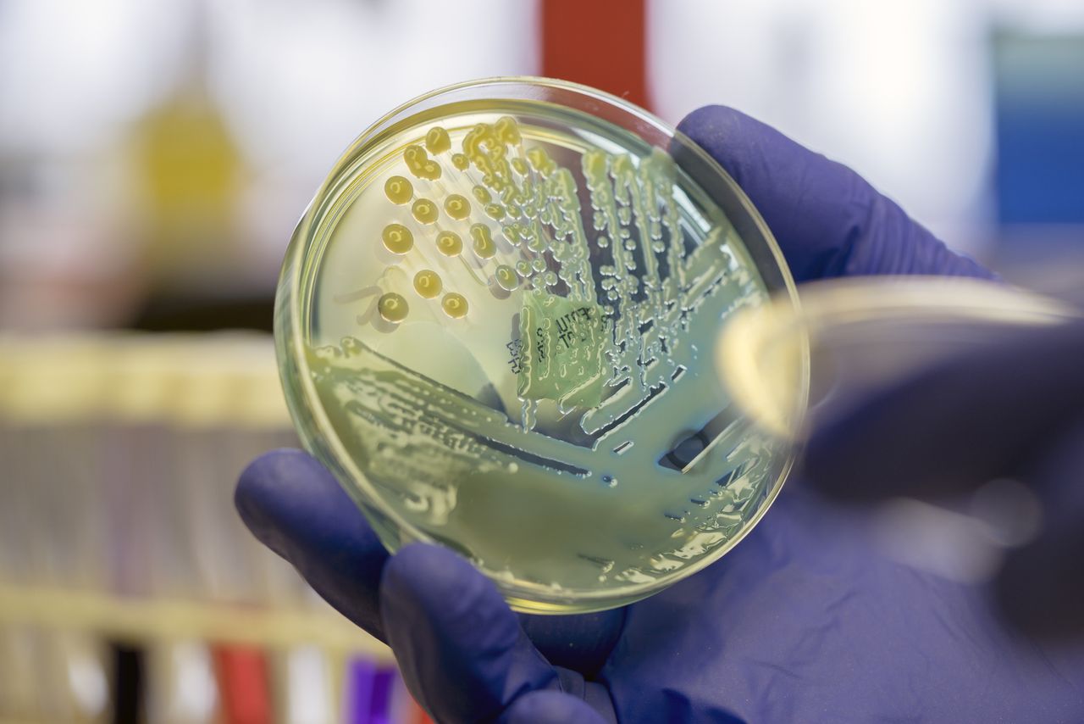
Tell me how wide the clear plastic petri dish at pixel [531, 339] is. Use inches. Leave out the unit.
Answer: 3.5
What is the depth value of the clear plastic petri dish at pixel [531, 339]? Use inches. Leave out the unit.
Answer: 9.1
